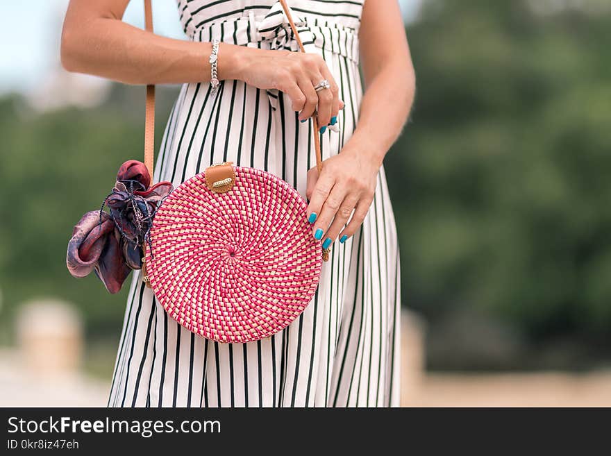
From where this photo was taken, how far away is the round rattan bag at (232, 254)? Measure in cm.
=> 125.1 centimeters
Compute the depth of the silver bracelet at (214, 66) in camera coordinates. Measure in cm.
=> 128.1 centimeters
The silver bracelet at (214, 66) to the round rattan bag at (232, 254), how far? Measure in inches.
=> 8.5 inches
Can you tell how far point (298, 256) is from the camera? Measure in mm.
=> 1247 millimeters
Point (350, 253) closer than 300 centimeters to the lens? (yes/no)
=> Yes
